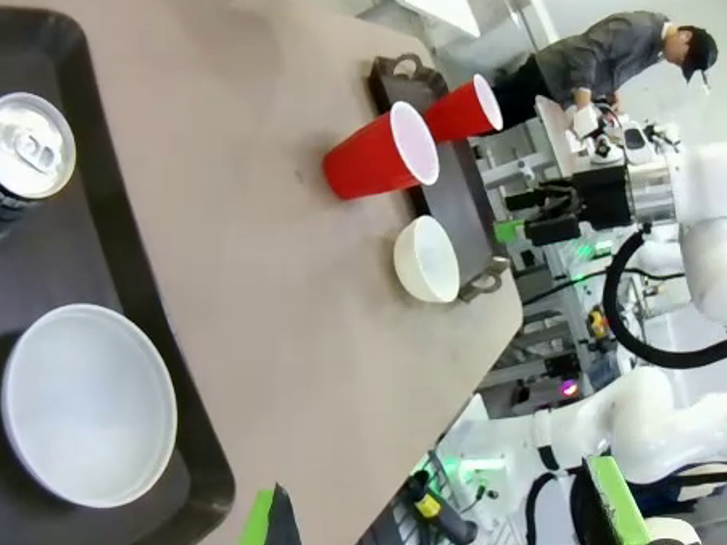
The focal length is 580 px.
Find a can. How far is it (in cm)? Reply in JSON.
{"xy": [16, 160], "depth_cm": 21.2}
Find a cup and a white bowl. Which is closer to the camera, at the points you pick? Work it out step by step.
Cup: at (394, 153), depth: about 61.4 cm
White bowl: at (89, 403), depth: about 33.6 cm
Depths: 33.6 < 61.4
Closer: white bowl
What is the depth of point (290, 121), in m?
0.64
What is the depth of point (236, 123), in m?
0.56
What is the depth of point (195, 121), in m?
0.51
